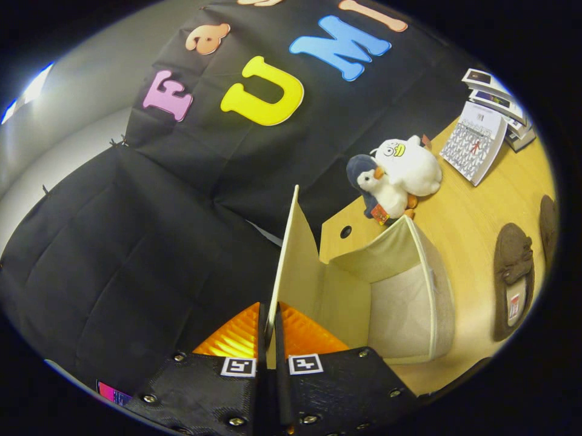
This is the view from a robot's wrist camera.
Question: Which one is more distant from the lens: the spot at pixel (392, 131) or the box at (407, 302)?
Answer: The spot at pixel (392, 131)

Question: Find the distance between the box at (407, 302) and the spot at pixel (392, 131).
Answer: 0.688 meters

Question: How far is the spot at pixel (328, 147) from me, looking through this camera?
Answer: 0.754 meters

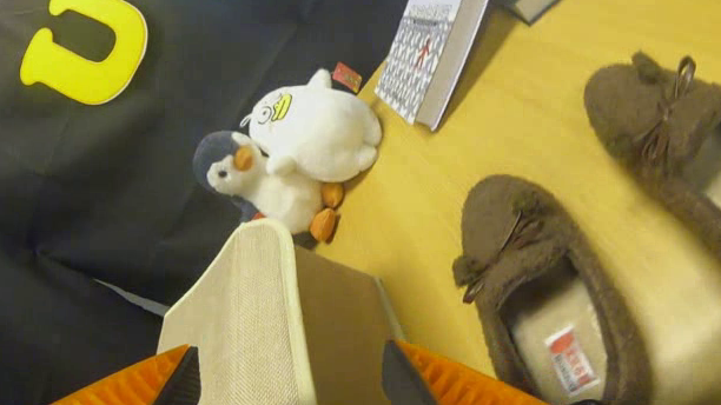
Question: Which one is more distant from the lens: the spot at pixel (372, 245) or the spot at pixel (359, 173)?
Answer: The spot at pixel (359, 173)

Question: Find the distance between the spot at pixel (263, 148) and the spot at pixel (359, 173).
Answer: 0.147 meters

Question: How far is the spot at pixel (277, 25) from me, looking through this camera?
Answer: 0.730 meters

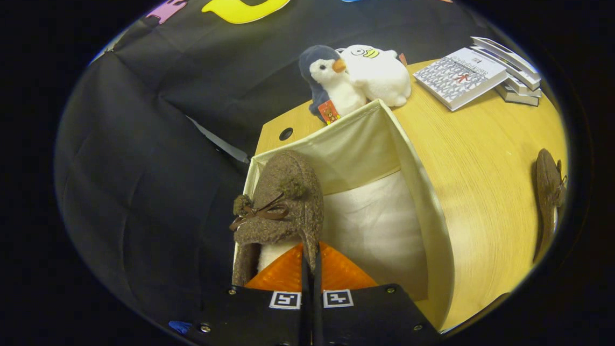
Question: Which one is more distant from the lens: the spot at pixel (396, 217) or the grey-and-white penguin at (330, 85)?
Answer: The grey-and-white penguin at (330, 85)

Question: Find the distance between the brown felt shoe at (281, 206) and the grey-and-white penguin at (330, 85).
Answer: 0.295 meters

Question: How far is the brown felt shoe at (281, 206) from me, looking through this camera?
Answer: 0.144 meters

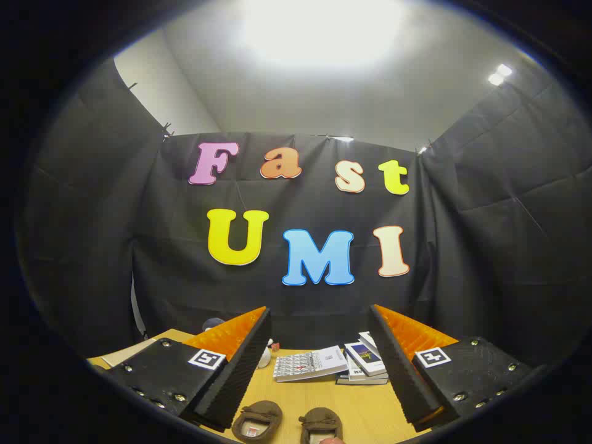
Question: Which one is more distant from the lens: the spot at pixel (462, 211) or the books at (341, 364)?
Answer: The spot at pixel (462, 211)

Question: Find the distance between the spot at pixel (370, 151) and the books at (341, 364).
Answer: 1.303 meters

Question: How far is the spot at pixel (205, 348) from me, looking through this camera?
Answer: 0.081 meters

